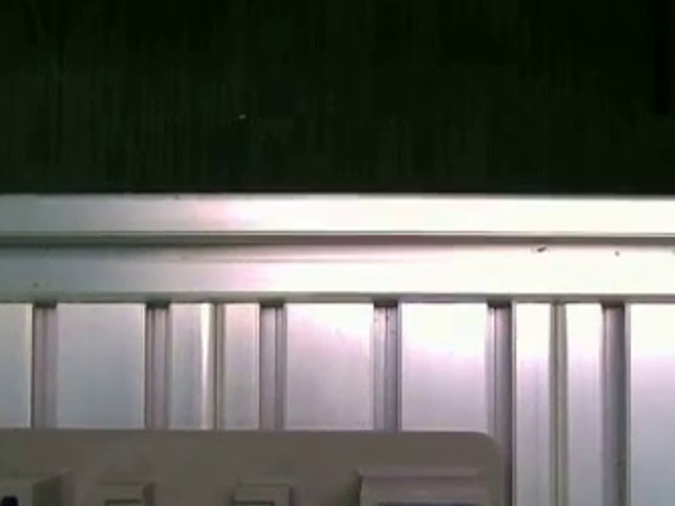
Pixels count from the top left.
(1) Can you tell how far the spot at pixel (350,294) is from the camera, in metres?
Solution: ~0.277 metres
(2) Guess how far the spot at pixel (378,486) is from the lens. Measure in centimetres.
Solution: ~24.3 centimetres
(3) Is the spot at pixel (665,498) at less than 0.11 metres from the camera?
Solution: No
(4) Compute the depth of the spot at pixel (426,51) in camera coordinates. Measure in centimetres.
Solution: ~111.3 centimetres
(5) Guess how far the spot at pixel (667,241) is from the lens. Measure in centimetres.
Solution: ~27.5 centimetres
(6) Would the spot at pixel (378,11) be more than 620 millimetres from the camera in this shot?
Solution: Yes
